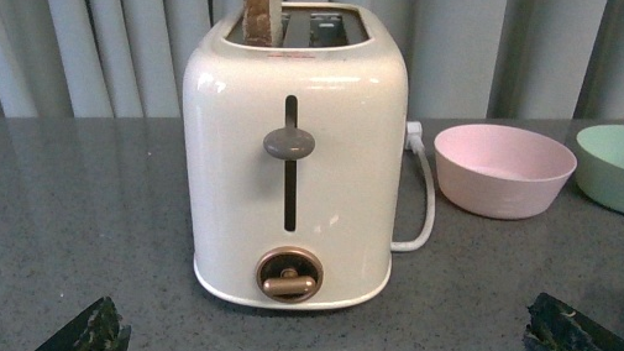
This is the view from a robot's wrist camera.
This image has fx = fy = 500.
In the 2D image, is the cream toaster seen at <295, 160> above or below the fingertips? The cream toaster seen at <295, 160> appears above the fingertips in the 2D image.
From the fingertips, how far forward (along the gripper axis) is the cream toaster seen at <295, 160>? About 148 mm along the axis.
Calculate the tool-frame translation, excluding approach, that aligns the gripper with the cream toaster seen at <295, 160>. It's 4 mm right and 38 mm down in the gripper's frame.
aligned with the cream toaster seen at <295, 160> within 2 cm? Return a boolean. False
